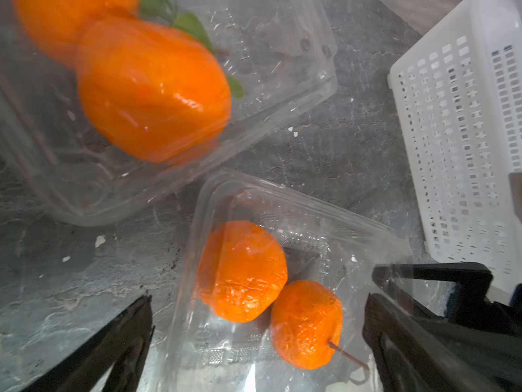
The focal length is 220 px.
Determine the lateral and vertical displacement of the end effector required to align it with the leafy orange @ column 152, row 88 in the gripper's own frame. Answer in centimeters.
Move the gripper 4.2 centimetres left and 8.2 centimetres up.

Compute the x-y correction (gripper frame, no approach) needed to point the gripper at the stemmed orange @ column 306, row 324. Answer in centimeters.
It's 3.1 centimetres right and 5.6 centimetres down.

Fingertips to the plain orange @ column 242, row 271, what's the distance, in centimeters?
Distance is 3.7 centimetres.

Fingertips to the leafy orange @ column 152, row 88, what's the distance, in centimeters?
Distance is 9.7 centimetres.

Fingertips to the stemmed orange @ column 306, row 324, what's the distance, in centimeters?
Distance is 7.2 centimetres.

